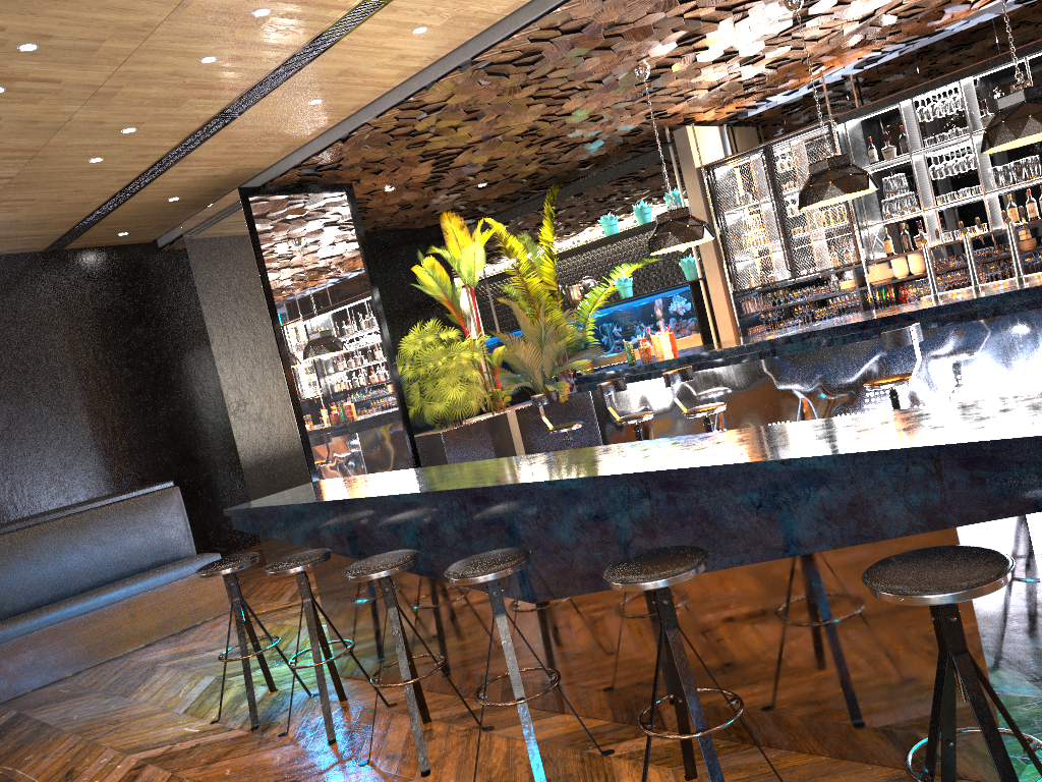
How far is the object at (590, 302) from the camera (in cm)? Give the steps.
Endpoints: (574, 307), (609, 294)
True span ≈ 49.7 cm
Apparent span = √((609 - 574)² + (307 - 294)²) = 37 px
Focal length ≈ 900 px
Distance from the camera = focal length × true span / apparent span = 900 × 49.7 / 37 = 1208.9 cm
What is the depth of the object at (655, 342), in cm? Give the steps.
Endpoints: (650, 327), (655, 358)
True span ≈ 27.8 cm
Apparent span = √((655 - 650)² + (358 - 327)²) = 31 px
Distance from the camera = focal length × true span / apparent span = 900 × 27.8 / 31 = 807.1 cm
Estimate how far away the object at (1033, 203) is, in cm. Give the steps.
Endpoints: (1028, 188), (1032, 221)
True span ≈ 31.0 cm
Apparent span = √((1032 - 1028)² + (221 - 188)²) = 33 px
Distance from the camera = focal length × true span / apparent span = 900 × 31.0 / 33 = 845.5 cm
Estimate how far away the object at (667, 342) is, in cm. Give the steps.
Endpoints: (664, 328), (672, 359)
True span ≈ 27.0 cm
Apparent span = √((672 - 664)² + (359 - 328)²) = 32 px
Distance from the camera = focal length × true span / apparent span = 900 × 27.0 / 32 = 759.4 cm
